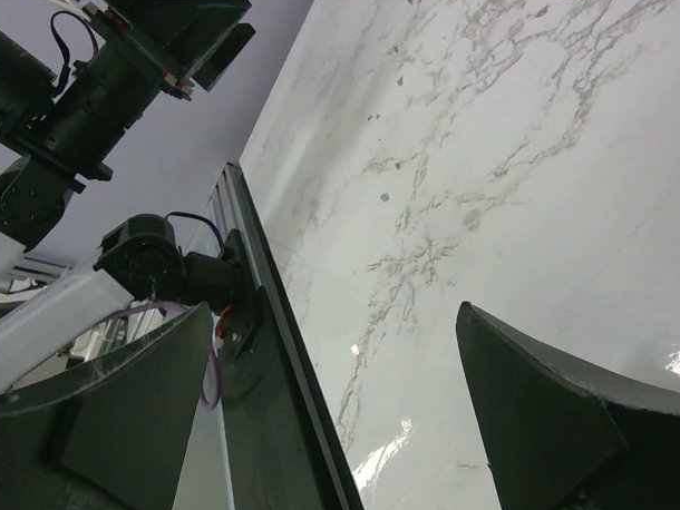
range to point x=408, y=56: 357 millimeters
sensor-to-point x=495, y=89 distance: 263 millimeters
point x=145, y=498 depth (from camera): 98 millimeters
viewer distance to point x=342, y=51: 477 millimeters
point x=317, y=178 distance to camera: 437 millimeters
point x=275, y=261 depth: 466 millimeters
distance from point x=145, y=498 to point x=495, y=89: 266 millimeters
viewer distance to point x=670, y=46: 183 millimeters
